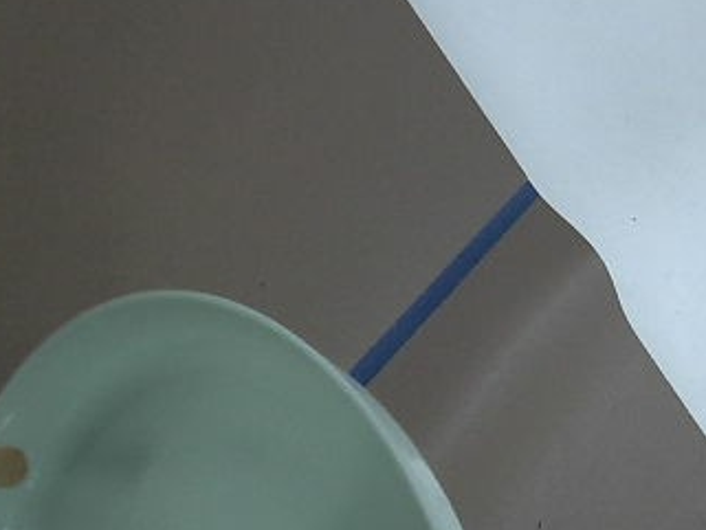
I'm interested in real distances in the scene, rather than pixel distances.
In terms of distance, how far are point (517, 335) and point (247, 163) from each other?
5.53 inches

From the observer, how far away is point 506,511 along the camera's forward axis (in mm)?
423

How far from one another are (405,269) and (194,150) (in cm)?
9.8

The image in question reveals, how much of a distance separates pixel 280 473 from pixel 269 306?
6.90 inches

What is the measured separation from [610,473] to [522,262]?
4.14 inches

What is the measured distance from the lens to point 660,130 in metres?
0.667

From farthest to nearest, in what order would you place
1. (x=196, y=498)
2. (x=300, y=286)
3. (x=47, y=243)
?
(x=300, y=286) > (x=47, y=243) > (x=196, y=498)

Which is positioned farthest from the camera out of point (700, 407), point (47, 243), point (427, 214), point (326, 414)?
point (700, 407)

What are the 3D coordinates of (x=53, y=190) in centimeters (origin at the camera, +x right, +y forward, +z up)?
(-10.2, 36.2, 2.5)

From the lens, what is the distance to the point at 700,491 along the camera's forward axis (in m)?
0.481

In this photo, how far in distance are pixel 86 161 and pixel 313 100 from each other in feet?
0.322

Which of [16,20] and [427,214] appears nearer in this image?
[16,20]

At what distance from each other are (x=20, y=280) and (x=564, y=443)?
9.35 inches

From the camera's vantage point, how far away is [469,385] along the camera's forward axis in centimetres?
42.8

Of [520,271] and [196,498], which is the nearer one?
[196,498]

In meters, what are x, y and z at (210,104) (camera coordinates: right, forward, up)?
(-0.054, 0.399, 0.061)

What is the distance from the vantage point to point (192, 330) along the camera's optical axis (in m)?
0.236

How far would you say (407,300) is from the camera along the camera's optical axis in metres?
0.423

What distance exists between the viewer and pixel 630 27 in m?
0.672

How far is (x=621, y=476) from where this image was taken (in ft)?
1.505

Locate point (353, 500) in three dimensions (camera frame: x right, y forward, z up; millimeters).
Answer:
(0, 204, -48)

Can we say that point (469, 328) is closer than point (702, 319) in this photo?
Yes

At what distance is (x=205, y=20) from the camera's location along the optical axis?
406 millimetres
